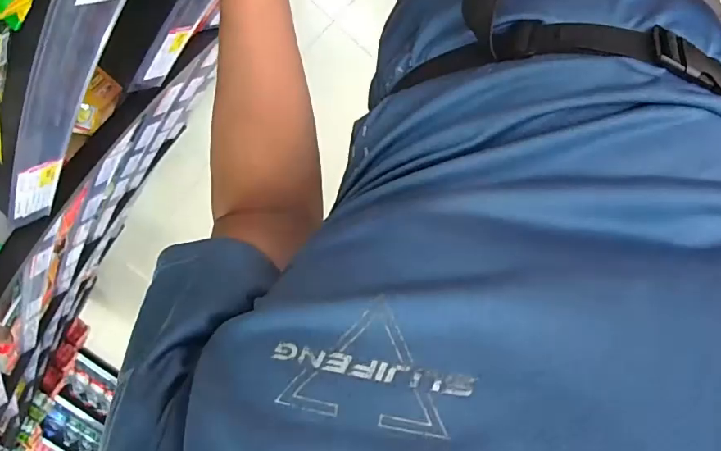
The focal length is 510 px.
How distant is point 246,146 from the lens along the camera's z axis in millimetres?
357

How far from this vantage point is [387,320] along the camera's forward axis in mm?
183

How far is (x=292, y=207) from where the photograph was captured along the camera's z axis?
0.35 meters

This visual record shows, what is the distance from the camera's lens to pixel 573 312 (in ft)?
0.57

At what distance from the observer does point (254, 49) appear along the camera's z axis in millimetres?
340

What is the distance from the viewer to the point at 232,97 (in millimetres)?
355

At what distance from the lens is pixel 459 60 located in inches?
11.48

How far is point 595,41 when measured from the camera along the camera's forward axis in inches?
9.37
